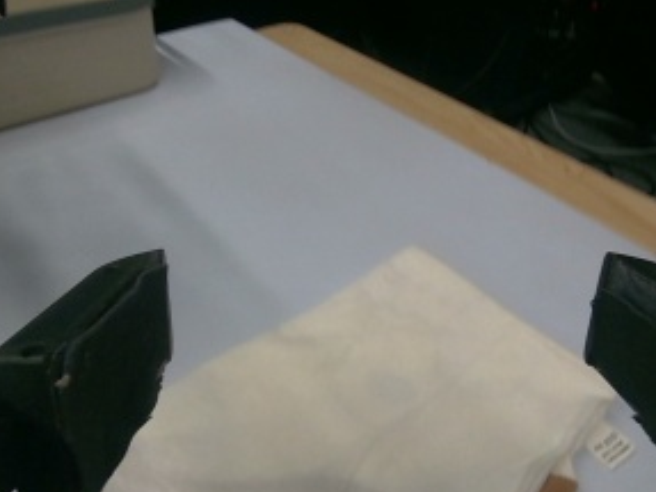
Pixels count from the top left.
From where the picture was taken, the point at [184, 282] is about 294 mm away.
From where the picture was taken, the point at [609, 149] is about 1621 mm away.
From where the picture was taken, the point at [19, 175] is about 366 mm away.
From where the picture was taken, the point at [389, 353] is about 251 mm away.
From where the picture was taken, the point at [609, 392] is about 233 mm away.
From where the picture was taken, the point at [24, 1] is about 519 mm away.
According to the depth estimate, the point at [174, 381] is 244 mm from the camera.
